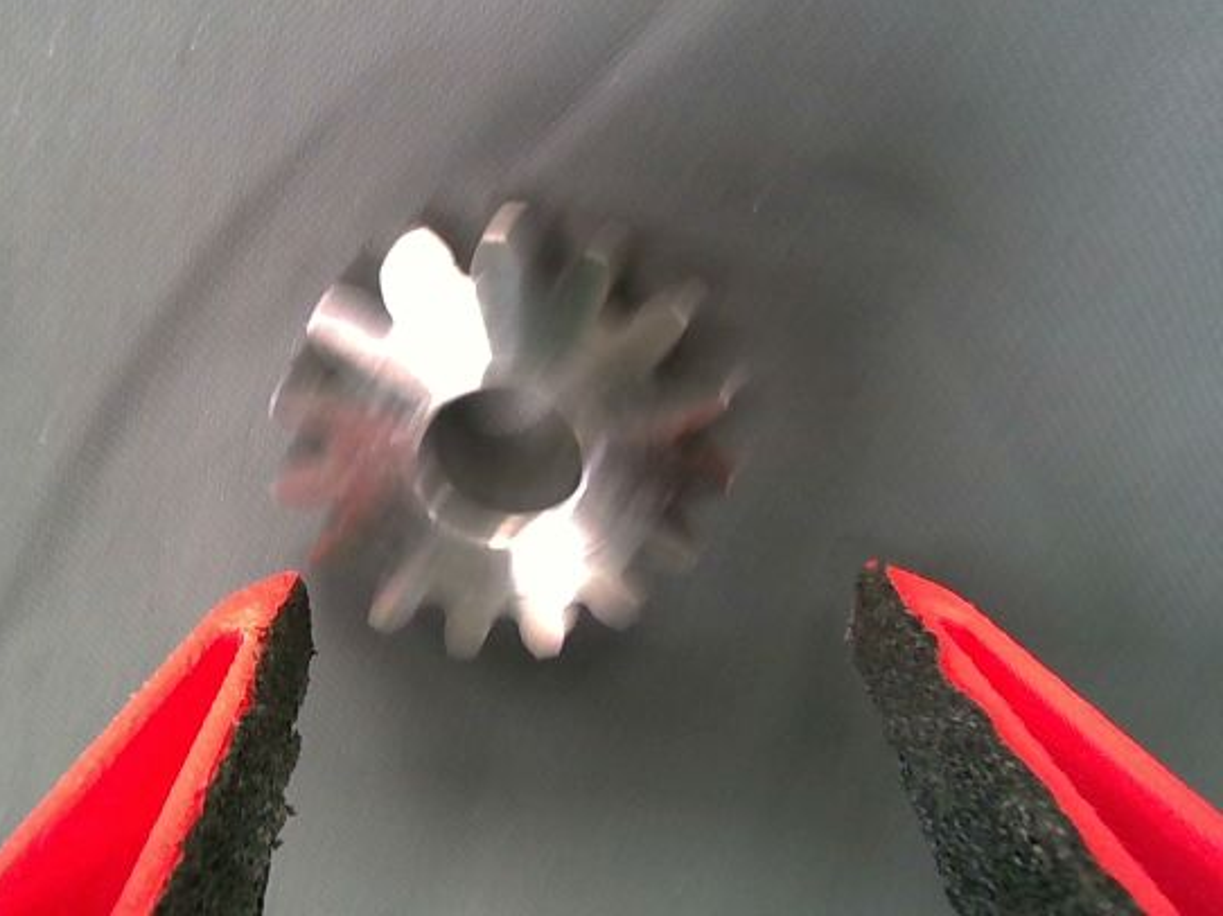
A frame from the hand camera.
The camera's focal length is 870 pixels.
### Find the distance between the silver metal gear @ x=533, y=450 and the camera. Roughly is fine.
10 cm

